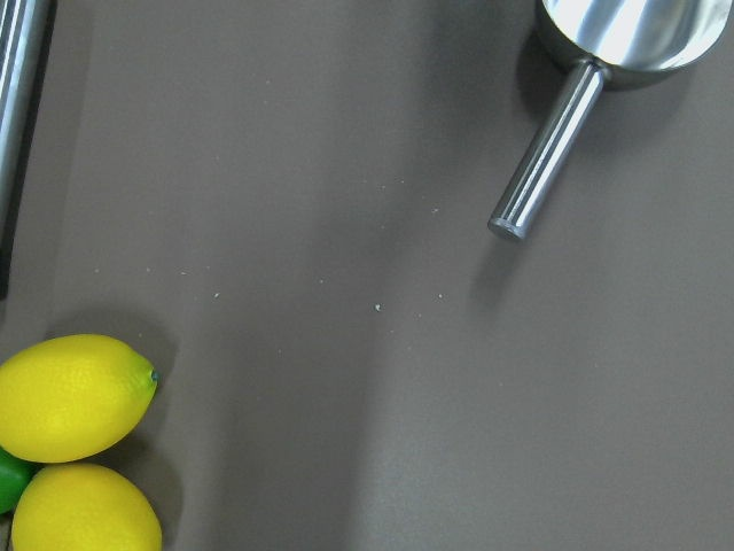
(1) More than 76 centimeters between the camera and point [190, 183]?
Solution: No.
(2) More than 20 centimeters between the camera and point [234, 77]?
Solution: Yes.
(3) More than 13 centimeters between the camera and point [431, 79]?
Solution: Yes.
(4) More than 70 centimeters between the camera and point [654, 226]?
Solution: No.
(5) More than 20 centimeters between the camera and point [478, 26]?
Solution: Yes.
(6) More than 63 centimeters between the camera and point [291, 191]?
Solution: No.
